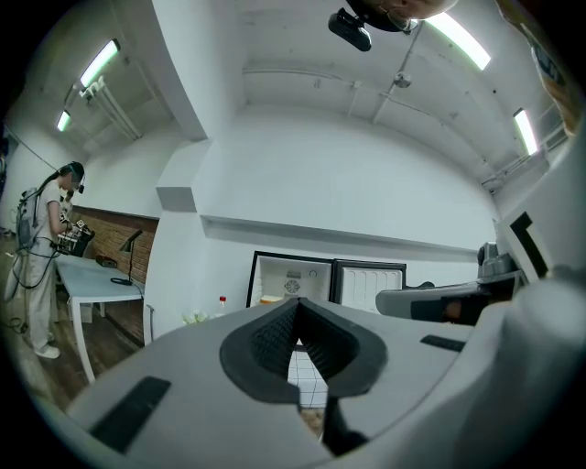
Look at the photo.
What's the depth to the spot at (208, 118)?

83.9 centimeters

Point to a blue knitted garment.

no blue knitted garment visible

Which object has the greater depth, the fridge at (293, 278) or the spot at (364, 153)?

the spot at (364, 153)

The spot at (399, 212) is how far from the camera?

103.3 centimeters

